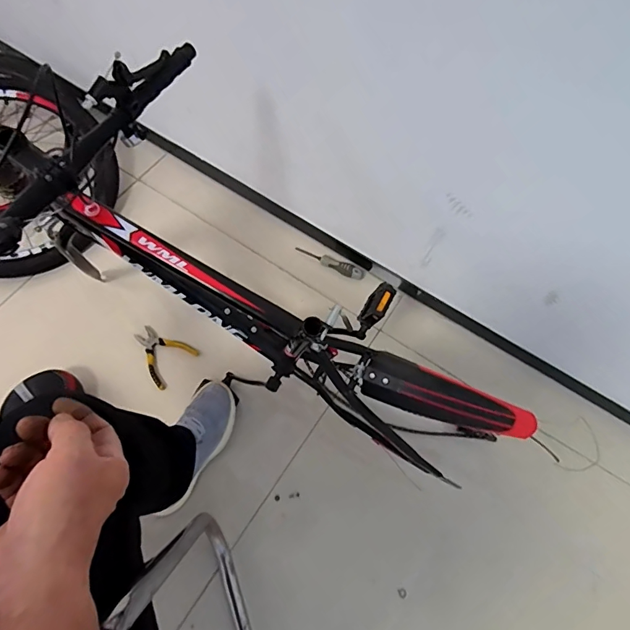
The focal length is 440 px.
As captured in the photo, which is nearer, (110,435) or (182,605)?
(110,435)

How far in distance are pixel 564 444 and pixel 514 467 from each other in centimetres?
12.2

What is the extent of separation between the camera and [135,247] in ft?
2.275

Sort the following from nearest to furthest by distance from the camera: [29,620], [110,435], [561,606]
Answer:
[29,620] < [110,435] < [561,606]

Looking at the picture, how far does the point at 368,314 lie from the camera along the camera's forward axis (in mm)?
828

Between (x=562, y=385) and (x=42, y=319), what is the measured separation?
1287 millimetres

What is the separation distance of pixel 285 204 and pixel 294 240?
12.2 centimetres

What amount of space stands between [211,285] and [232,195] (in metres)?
0.624

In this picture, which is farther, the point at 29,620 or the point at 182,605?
the point at 182,605

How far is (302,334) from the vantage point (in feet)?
2.202

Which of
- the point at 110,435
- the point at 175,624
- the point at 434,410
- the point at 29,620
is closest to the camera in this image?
the point at 29,620

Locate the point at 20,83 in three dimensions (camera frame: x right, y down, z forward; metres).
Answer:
(-0.814, -0.642, 1.233)

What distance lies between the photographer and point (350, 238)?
1188 millimetres

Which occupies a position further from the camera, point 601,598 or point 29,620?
point 601,598

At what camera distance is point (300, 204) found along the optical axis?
121.3 centimetres

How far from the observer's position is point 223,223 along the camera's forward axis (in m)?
1.233

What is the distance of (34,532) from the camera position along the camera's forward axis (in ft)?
0.893

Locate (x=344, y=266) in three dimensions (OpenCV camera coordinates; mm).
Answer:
(76, -126, 1140)

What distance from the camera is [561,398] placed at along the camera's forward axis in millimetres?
1004

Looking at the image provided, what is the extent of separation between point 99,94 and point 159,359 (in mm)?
624

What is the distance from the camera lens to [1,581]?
0.875 feet

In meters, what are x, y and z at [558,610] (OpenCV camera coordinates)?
(0.530, 0.642, 0.946)

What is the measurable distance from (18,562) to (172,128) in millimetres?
1138
